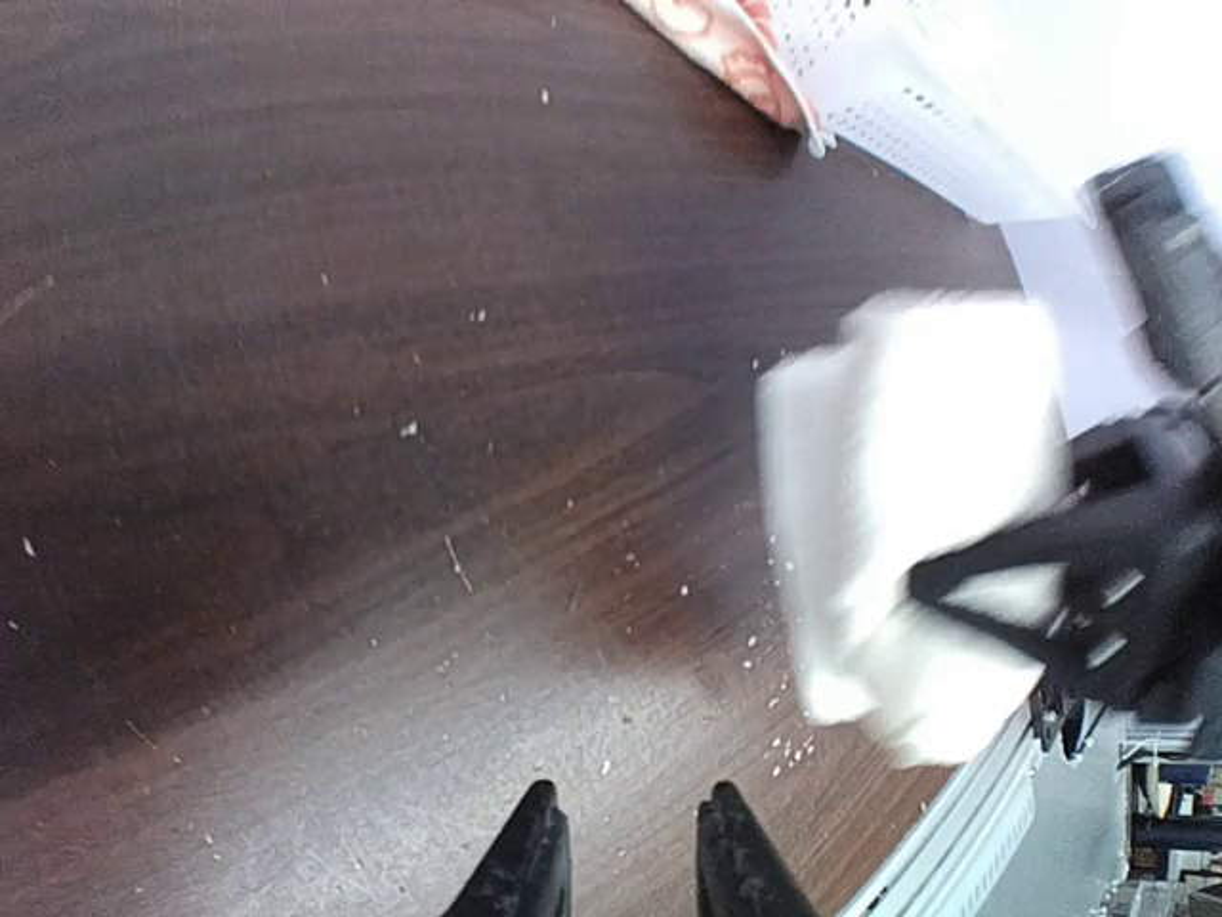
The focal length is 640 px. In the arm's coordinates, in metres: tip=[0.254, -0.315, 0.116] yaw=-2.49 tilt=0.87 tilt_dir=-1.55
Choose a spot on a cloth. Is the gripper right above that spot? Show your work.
Cloth: at (913, 434)
Going straight down, the gripper lands at: (431, 722)
Gap right in the image ≈ 0.080 m
Gap up in the image ≈ 0.076 m
Image right, in the arm's axes = (cos(yaw), sin(yaw)) = (cos(-2.49), sin(-2.49)) = (-0.795, -0.606)
Image up, in the arm's axes = (-sin(yaw), cos(yaw)) = (0.606, -0.795)
Move = gap right × image right + gap up × image up = 0.080 × (-0.795, -0.606) + 0.076 × (0.606, -0.795) = (-0.018, -0.109) m
Goal = tip + move = (0.254, -0.315) + (-0.018, -0.109) = (0.236, -0.424) m
Length of the move = √((-0.018)² + (-0.109)²) = 0.110 m
Lined up (within 0.02 m)? 0.110 ≥ 0.02, so no
